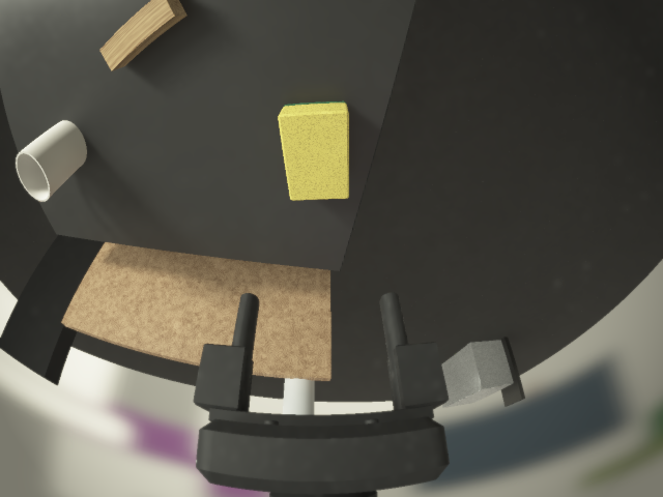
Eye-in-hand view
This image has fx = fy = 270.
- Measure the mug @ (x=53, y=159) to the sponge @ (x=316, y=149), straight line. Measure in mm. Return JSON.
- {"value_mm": 340}
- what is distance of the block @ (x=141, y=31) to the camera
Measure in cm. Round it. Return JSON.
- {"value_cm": 15}
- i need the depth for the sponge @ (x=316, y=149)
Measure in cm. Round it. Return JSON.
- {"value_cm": 25}
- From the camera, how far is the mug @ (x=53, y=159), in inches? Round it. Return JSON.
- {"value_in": 8}
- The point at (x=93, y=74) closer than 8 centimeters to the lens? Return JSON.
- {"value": false}
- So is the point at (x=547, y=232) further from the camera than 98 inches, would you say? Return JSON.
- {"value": false}
